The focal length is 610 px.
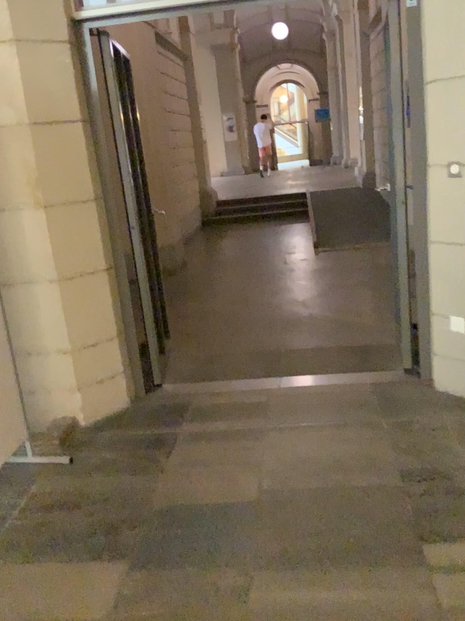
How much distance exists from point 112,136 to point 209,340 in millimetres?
1760

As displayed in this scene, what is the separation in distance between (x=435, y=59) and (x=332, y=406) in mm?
1865

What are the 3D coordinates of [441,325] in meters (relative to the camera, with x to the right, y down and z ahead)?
(1.11, 0.08, 3.22)

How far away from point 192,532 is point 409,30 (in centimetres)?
267

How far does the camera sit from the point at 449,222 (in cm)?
294

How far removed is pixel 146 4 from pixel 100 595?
278 cm

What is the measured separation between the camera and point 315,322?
473 centimetres

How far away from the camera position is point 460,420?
9.81ft

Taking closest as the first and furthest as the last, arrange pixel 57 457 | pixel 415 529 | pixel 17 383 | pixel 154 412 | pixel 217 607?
pixel 217 607, pixel 415 529, pixel 57 457, pixel 17 383, pixel 154 412

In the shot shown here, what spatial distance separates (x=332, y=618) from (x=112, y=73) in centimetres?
304

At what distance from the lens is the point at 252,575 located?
2124mm

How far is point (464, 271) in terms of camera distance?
2850 mm

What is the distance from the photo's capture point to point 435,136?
2996 millimetres

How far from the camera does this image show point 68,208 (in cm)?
325

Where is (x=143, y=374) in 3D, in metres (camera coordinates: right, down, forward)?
(-0.55, 0.40, 3.80)

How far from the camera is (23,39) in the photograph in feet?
9.71

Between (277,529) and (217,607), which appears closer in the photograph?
(217,607)

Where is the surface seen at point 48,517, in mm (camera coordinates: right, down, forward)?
(-766, 865, 2590)

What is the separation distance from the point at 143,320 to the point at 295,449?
133cm

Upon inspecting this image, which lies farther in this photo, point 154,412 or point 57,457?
point 154,412

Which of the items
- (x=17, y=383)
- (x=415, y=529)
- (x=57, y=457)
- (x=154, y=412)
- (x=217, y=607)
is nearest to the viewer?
(x=217, y=607)

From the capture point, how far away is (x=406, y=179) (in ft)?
11.0

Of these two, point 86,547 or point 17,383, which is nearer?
point 86,547
